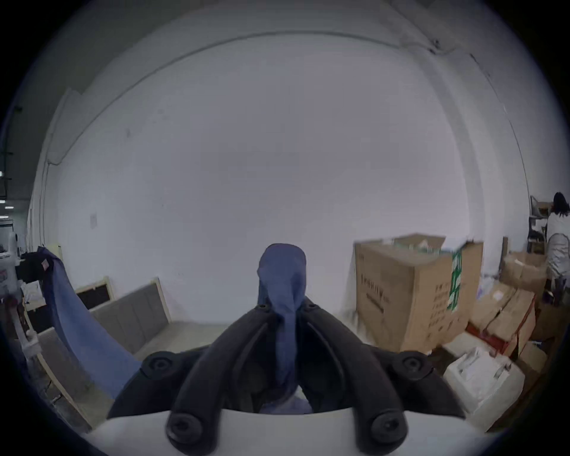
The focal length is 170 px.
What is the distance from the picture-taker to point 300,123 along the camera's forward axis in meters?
1.015

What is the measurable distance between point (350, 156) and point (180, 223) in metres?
1.284

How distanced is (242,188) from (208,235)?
39.6 cm

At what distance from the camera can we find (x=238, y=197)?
1063 millimetres

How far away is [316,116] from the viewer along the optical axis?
100.5 centimetres

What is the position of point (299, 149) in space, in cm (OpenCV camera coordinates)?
(9.7, -51.6, 103.0)

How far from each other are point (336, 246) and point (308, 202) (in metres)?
0.342

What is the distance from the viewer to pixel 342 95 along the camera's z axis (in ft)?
3.204

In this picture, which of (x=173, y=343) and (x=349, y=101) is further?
(x=349, y=101)

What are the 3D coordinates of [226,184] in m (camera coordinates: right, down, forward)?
(-0.389, -0.291, 1.060)

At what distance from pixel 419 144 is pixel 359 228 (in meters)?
0.911

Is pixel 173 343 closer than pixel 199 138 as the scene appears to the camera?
Yes

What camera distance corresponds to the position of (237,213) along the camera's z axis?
3.504ft

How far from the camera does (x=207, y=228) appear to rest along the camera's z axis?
3.535ft

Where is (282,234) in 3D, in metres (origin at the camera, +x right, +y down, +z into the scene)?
(-0.016, 0.038, 1.068)

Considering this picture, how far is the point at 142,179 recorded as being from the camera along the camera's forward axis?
1065 mm

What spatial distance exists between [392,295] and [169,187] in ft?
5.084

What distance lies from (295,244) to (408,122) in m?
1.372

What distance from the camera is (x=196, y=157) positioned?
1.054 meters

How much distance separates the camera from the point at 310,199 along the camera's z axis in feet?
3.447
